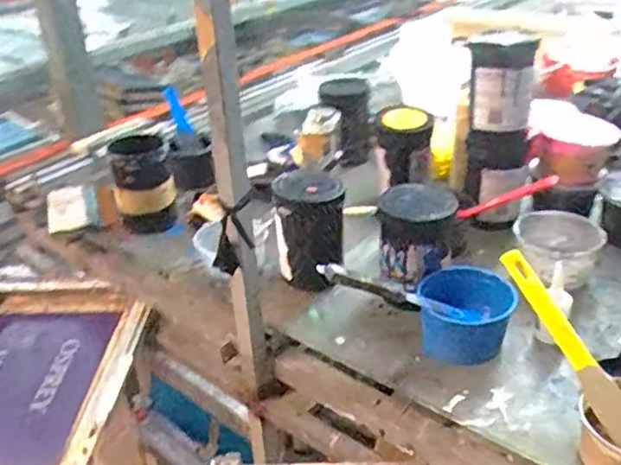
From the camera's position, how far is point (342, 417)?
2.963ft

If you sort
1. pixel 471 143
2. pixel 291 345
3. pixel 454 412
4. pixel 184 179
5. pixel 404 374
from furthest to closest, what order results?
pixel 184 179 → pixel 471 143 → pixel 291 345 → pixel 404 374 → pixel 454 412

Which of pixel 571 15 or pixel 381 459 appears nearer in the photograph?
pixel 381 459

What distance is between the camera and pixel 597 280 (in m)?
0.978

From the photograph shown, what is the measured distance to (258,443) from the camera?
1012 millimetres

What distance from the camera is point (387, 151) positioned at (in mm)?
1208

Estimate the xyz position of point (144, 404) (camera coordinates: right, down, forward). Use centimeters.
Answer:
(-30.7, 31.8, 121.1)

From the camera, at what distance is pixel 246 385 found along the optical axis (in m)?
1.007

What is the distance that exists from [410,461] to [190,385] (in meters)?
0.537

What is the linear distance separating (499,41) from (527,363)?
19.20 inches

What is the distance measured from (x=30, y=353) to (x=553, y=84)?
1.397 meters

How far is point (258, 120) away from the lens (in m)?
1.694

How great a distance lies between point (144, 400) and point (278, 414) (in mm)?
343

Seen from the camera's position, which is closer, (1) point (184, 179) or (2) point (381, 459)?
(2) point (381, 459)

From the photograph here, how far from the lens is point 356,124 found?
4.395 feet

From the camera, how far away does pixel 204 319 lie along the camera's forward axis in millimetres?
1092

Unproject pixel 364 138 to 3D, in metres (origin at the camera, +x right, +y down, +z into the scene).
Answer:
(0.112, -0.195, 1.357)

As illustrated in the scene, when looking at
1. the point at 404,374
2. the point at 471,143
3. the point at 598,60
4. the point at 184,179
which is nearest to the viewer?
the point at 404,374

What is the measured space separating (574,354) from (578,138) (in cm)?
48.3

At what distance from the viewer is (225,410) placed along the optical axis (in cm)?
123.7

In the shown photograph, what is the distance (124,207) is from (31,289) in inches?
8.99

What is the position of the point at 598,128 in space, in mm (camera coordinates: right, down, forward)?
(483, -175, 1097)

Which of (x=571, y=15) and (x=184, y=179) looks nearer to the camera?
(x=184, y=179)
